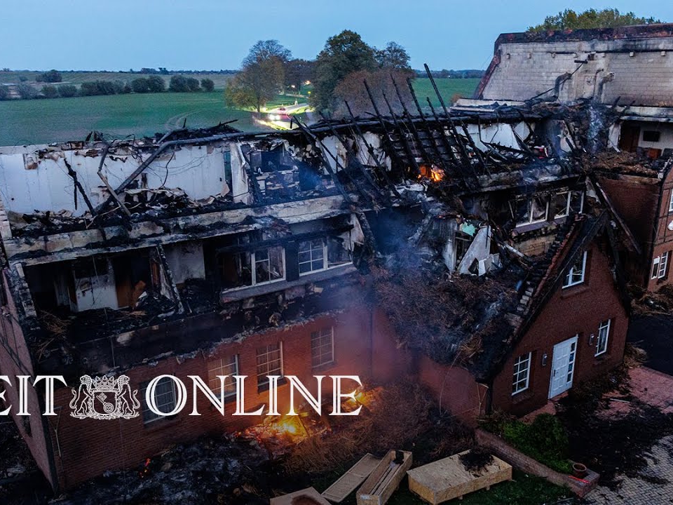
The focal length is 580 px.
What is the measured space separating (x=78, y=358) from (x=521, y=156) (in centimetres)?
2088

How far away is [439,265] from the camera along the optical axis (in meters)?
20.3

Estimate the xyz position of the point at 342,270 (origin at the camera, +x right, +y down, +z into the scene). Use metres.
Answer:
(0.21, 0.60, 19.50)

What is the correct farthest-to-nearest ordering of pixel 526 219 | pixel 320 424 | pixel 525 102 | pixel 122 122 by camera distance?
pixel 122 122
pixel 525 102
pixel 526 219
pixel 320 424

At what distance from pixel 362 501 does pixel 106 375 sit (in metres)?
7.52

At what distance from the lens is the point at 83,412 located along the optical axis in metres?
15.8

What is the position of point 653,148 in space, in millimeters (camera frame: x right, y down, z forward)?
(16485, -5419, 29817)

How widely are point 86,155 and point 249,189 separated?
536 centimetres

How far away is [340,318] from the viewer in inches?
767

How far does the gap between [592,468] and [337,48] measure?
2676 inches

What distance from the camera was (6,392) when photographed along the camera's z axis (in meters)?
20.6

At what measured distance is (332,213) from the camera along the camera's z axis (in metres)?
19.2

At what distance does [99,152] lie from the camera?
19297mm

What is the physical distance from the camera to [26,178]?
18.5m

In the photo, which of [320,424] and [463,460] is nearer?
[463,460]

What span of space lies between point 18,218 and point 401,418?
43.2ft

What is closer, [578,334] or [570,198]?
[578,334]

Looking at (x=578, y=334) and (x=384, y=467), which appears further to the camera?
(x=578, y=334)

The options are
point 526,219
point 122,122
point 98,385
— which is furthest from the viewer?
point 122,122

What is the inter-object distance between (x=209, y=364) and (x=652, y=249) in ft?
73.8

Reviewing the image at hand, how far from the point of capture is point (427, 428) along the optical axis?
18.1m

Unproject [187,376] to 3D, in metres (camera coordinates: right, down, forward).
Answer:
(-4.33, 3.63, 17.14)

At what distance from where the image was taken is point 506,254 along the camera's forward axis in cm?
2107
